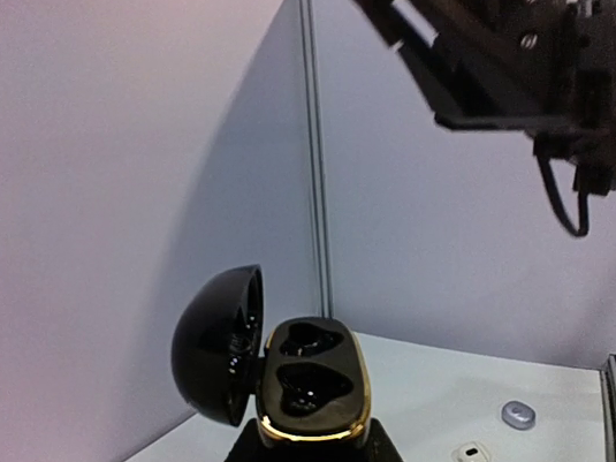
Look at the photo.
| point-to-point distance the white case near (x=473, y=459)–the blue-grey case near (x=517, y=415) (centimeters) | 12.6 |
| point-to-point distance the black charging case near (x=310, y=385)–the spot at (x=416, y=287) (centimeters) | 86.5 |
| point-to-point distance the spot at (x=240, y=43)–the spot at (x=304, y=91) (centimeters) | 24.2 |
